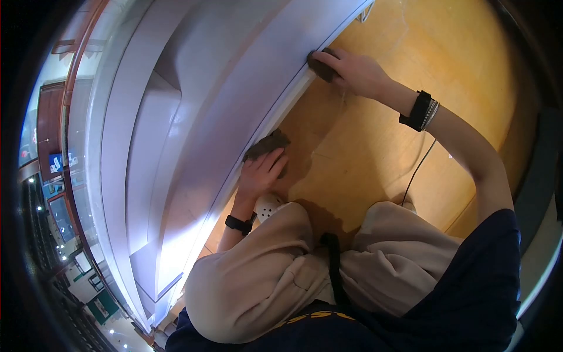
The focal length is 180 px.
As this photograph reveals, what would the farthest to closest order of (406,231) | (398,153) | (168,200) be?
(398,153), (406,231), (168,200)

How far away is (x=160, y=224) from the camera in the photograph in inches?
8.35

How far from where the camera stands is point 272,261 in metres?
0.25

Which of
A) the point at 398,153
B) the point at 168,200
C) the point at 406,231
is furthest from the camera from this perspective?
the point at 398,153

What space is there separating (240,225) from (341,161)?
31.9 centimetres

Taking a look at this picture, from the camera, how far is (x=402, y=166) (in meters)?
0.46

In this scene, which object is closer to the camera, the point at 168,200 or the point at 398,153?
the point at 168,200

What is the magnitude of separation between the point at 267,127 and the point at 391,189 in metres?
0.40

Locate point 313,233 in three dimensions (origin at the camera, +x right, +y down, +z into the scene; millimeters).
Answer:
(63, 170, 570)

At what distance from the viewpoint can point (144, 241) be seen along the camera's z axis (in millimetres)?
246

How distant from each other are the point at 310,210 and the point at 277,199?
0.355ft

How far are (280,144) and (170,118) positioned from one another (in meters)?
0.24

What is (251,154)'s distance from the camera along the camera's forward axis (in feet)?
1.15

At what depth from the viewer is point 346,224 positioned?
1.770 feet

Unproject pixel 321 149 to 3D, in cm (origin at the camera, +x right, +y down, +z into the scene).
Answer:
(7.7, -9.2, 50.6)

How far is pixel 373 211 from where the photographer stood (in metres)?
0.46

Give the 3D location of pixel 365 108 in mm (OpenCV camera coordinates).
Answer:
(197, -202, 445)

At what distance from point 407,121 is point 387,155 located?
219 mm

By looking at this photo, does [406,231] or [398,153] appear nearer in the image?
[406,231]

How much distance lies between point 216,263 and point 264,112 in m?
0.26

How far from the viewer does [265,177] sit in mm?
352

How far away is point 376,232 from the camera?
37.7 centimetres
